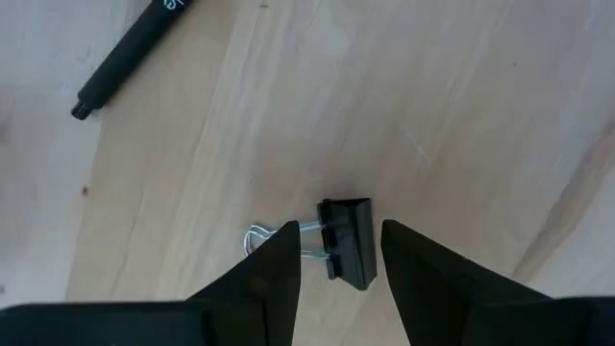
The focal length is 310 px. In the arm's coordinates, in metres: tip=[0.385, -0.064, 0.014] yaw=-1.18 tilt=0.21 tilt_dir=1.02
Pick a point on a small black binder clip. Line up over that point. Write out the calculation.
Small black binder clip: at (351, 239)
Going straight down, the gripper lands at: (339, 222)
Gap right in the image ≈ 0.004 m
Gap up in the image ≈ -0.006 m
Image right, in the arm's axes = (cos(yaw), sin(yaw)) = (cos(-1.18), sin(-1.18)) = (0.381, -0.925)
Image up, in the arm's axes = (-sin(yaw), cos(yaw)) = (0.925, 0.381)
Move = gap right · image right + gap up · image up = 0.004 · (0.381, -0.925) + (-0.006) · (0.925, 0.381) = (-0.004, -0.006) m
Target = tip + move = (0.385, -0.064) + (-0.004, -0.006) = (0.381, -0.070) m
Length of the move = √((-0.004)² + (-0.006)²) = 0.007 m
Lined up to begin with (within 0.02 m)? 0.007 < 0.02, so yes
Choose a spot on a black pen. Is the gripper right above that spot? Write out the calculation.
Black pen: at (135, 53)
Going straight down, the gripper lands at: (339, 222)
Gap right in the image ≈ -0.083 m
Gap up in the image ≈ 0.066 m
Image right, in the arm's axes = (cos(yaw), sin(yaw)) = (cos(-1.18), sin(-1.18)) = (0.381, -0.925)
Image up, in the arm's axes = (-sin(yaw), cos(yaw)) = (0.925, 0.381)
Move = gap right · image right + gap up · image up = -0.083 · (0.381, -0.925) + 0.066 · (0.925, 0.381) = (0.029, 0.102) m
Target = tip + move = (0.385, -0.064) + (0.029, 0.102) = (0.414, 0.038) m
Length of the move = √(0.029² + 0.102²) = 0.106 m
Lined up (within 0.02 m)? 0.106 ≥ 0.02, so no
